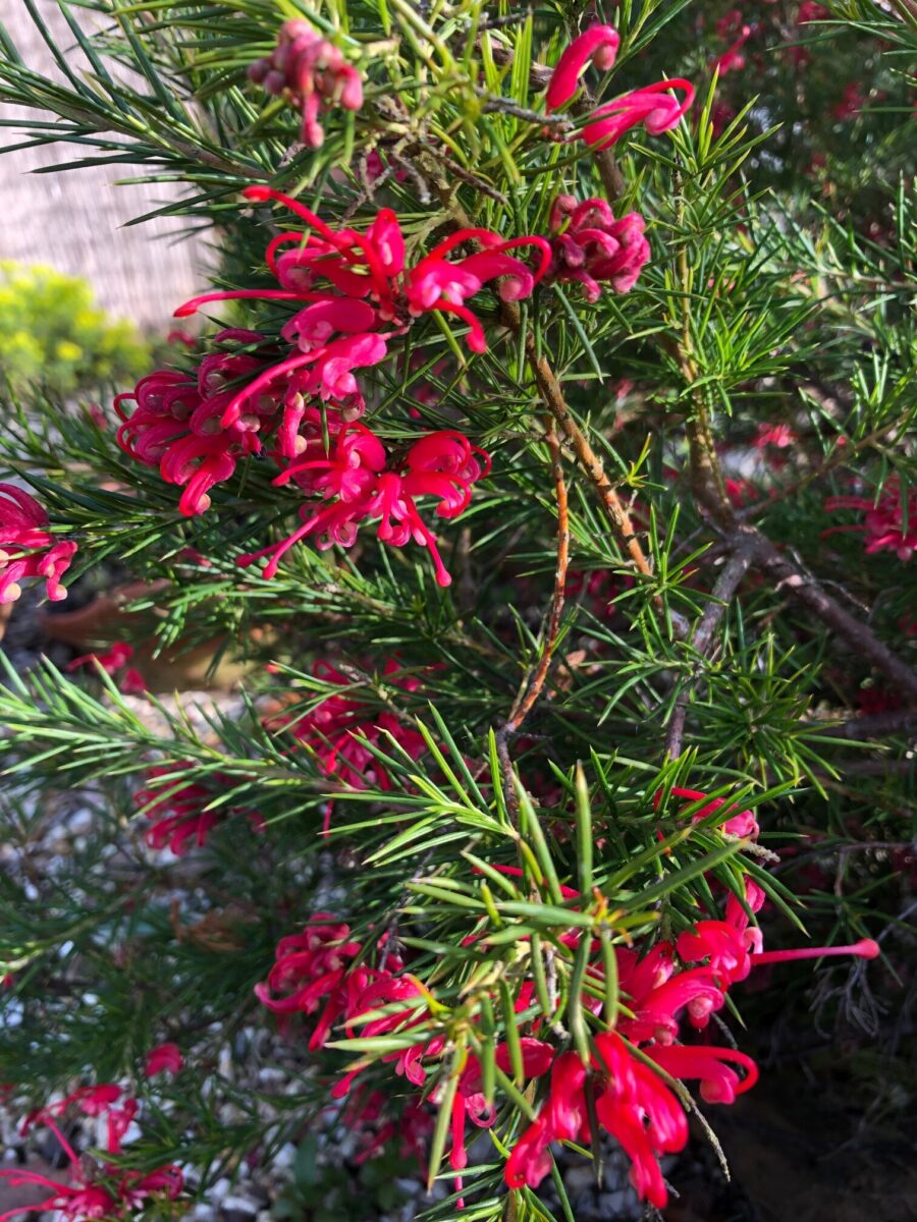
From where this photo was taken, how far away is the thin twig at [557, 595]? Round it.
25 centimeters
